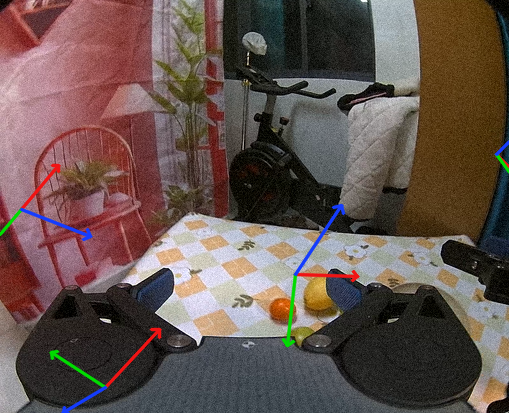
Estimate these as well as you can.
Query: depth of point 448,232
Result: 22.8 in
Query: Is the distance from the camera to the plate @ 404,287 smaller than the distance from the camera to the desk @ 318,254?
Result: yes
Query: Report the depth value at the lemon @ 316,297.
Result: 13.5 in
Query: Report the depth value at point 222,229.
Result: 24.1 in
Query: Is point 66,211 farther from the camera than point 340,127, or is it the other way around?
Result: point 340,127
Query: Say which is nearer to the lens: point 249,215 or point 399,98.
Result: point 399,98
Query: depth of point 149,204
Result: 36.9 in
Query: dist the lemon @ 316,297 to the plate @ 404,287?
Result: 7.2 in
